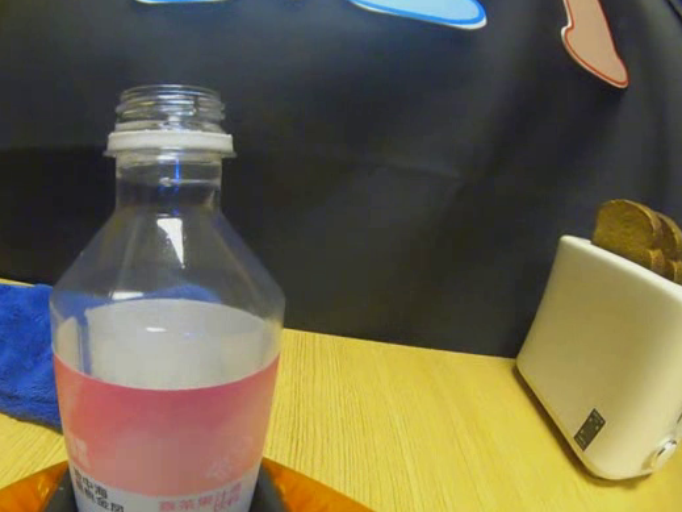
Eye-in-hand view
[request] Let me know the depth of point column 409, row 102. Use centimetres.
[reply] It's 35.6 centimetres away.
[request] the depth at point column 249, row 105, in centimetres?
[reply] Roughly 34.2 centimetres from the viewpoint.
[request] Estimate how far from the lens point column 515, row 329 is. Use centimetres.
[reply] It's 42.7 centimetres away.
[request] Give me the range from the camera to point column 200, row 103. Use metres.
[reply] It's roughly 0.091 metres from the lens.
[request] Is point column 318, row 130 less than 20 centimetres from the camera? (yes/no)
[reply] No.
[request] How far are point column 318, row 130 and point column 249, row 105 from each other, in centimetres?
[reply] Looks like 6.5 centimetres.
